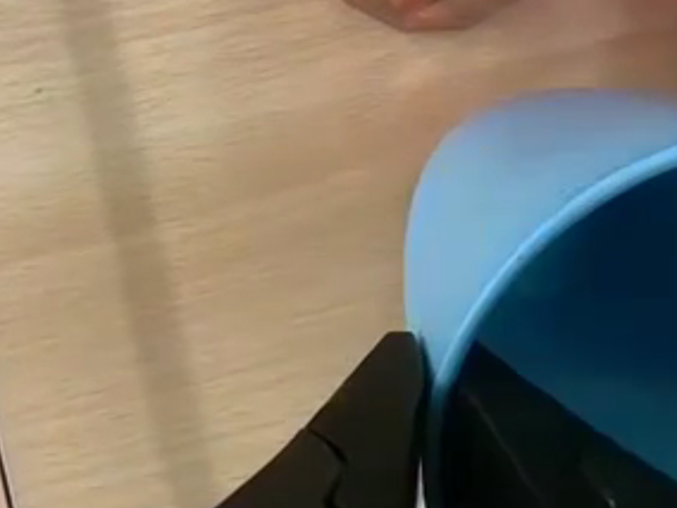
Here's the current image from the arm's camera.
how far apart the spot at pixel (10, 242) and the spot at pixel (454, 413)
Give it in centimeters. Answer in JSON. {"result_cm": 15}
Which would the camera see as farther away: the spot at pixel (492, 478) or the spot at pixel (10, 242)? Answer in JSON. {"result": "spot at pixel (10, 242)"}
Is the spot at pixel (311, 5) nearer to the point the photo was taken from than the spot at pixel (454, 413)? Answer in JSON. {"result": false}
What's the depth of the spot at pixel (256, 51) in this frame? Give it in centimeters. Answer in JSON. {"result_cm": 20}
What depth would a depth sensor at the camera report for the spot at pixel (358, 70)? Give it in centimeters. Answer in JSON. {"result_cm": 20}
